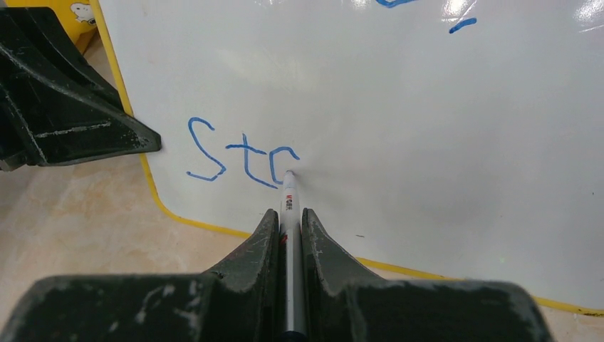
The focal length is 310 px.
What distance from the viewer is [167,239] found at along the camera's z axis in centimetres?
28.7

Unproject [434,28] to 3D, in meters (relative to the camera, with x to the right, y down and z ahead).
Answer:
(0.062, -0.068, 0.143)

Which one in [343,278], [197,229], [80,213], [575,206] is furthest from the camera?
[80,213]

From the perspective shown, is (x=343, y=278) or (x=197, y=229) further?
(x=197, y=229)

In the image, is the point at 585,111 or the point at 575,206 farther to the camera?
the point at 575,206

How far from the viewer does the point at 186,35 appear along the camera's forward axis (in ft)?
0.580

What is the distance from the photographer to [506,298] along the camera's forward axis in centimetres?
3.3

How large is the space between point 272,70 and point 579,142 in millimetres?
165

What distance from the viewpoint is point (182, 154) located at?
9.00 inches

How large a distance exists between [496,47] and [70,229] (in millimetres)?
381

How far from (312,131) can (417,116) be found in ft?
0.199

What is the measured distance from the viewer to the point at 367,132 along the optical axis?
0.181 metres

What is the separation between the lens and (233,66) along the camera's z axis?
0.180 metres

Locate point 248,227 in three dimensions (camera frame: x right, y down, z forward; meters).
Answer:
(-0.044, 0.044, 0.251)

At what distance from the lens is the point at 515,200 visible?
181mm

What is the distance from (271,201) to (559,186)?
178 mm

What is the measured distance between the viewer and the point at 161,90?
0.664ft

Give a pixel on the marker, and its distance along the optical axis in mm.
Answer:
[288,193], 163 mm
